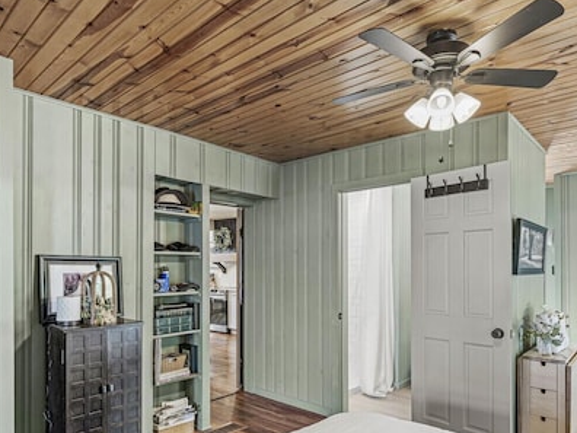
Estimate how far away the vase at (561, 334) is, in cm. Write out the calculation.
Edge pixels: (558, 319), (559, 352)
True size ≈ 26.0 cm
Apparent size = √((559 − 558)² + (352 − 319)²) = 33 px
Focal length ≈ 420 px
Depth = focal length × true size / apparent size = 420 × 26.0 / 33 = 330.9 cm
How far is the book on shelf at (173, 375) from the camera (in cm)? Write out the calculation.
Edge pixels: (155, 379), (191, 372)
True size ≈ 30.9 cm
Apparent size = √((191 − 155)² + (379 − 372)²) = 37 px
Depth = focal length × true size / apparent size = 420 × 30.9 / 37 = 350.8 cm
